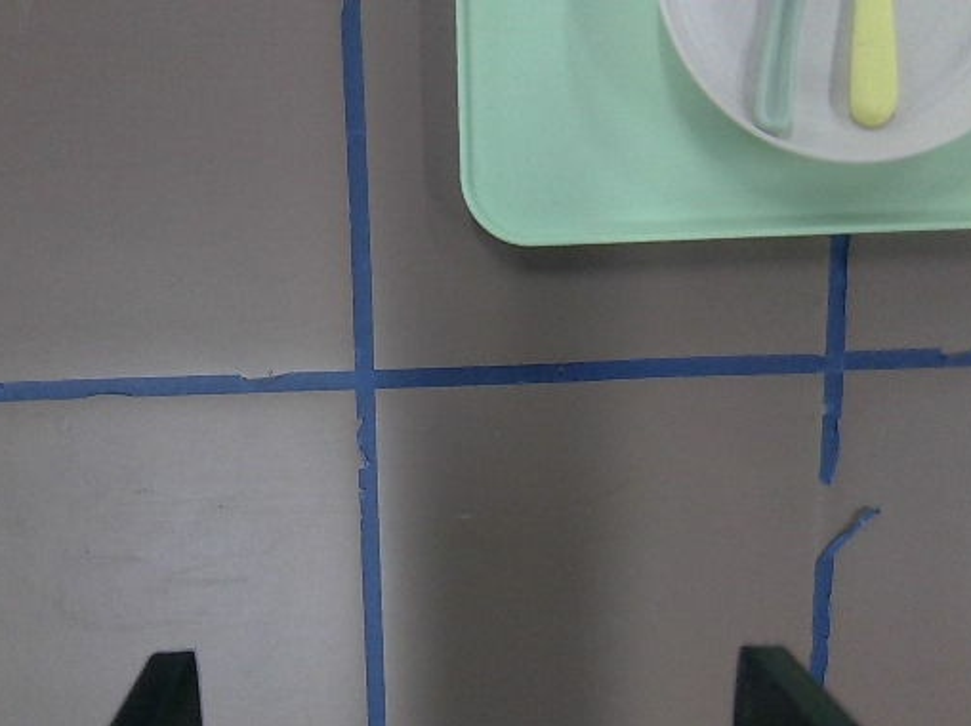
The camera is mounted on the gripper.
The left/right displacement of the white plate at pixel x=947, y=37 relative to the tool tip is 24.6 centimeters to the right.
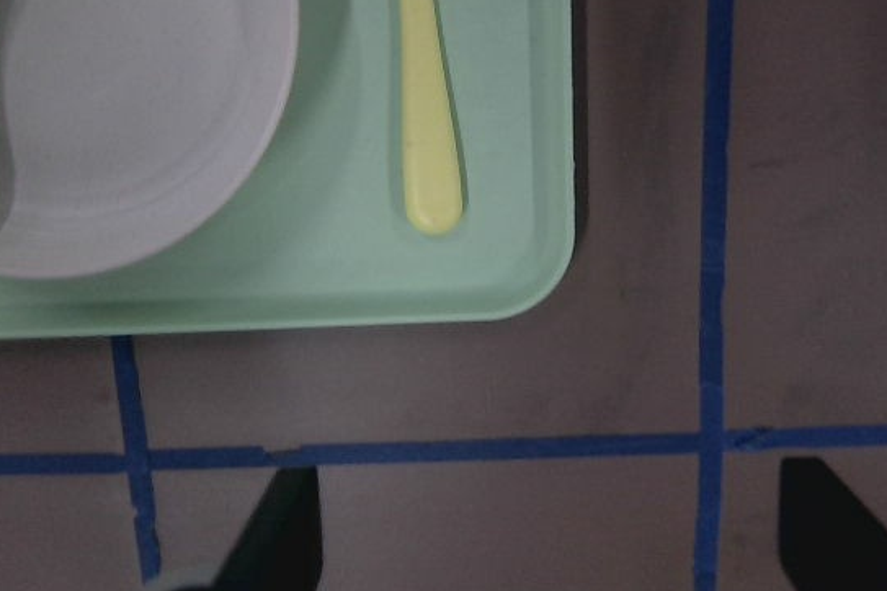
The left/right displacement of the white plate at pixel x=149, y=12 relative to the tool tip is 13.9 centimeters to the left.
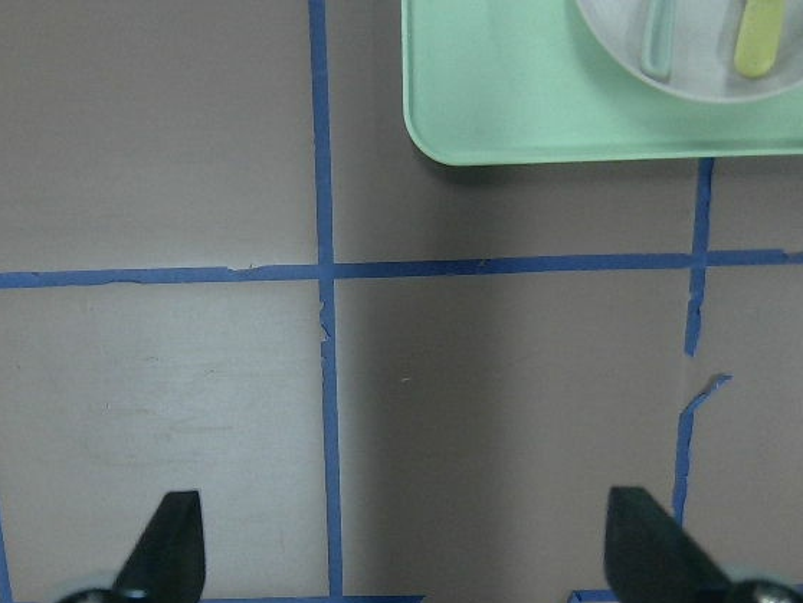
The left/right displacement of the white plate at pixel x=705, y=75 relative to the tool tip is 19.7 centimeters to the right.
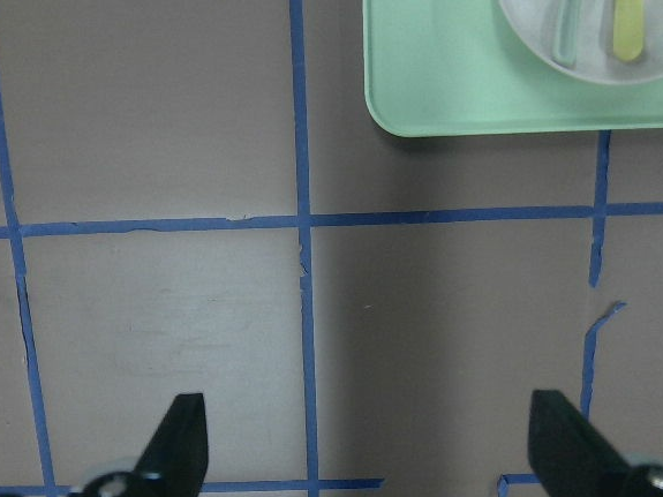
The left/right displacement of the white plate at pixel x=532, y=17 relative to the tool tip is 13.7 centimeters to the right.
